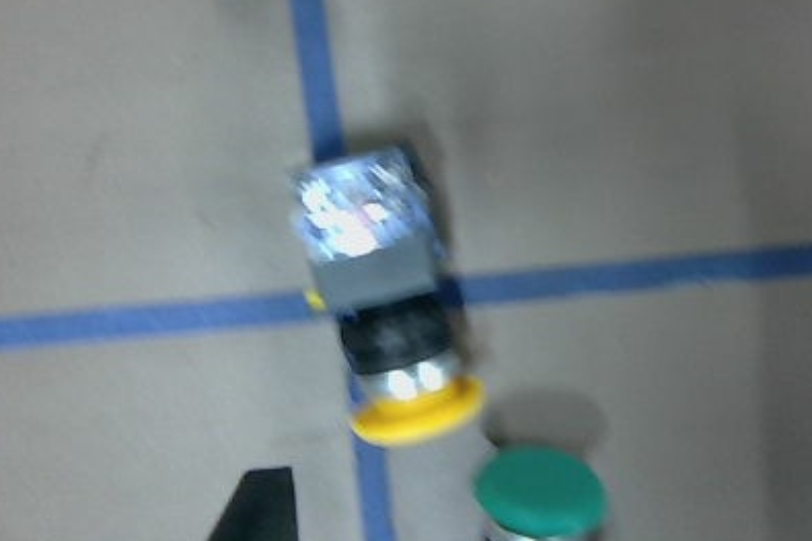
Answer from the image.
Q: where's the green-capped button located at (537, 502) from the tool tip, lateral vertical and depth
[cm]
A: left 0.4 cm; down 5.4 cm; forward 9.9 cm
